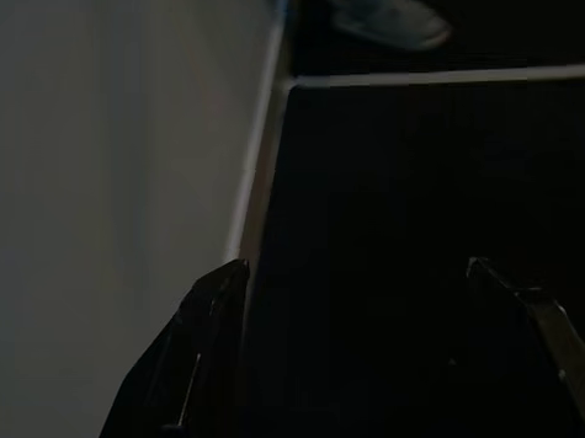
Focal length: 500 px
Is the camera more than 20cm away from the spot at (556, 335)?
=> nope
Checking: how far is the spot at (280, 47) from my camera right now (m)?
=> 1.101
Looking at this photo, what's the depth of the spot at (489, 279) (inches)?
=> 3.7
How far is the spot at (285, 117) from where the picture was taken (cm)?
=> 105.7
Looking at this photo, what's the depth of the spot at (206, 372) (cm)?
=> 7.7
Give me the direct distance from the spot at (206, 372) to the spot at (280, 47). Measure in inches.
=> 43.2
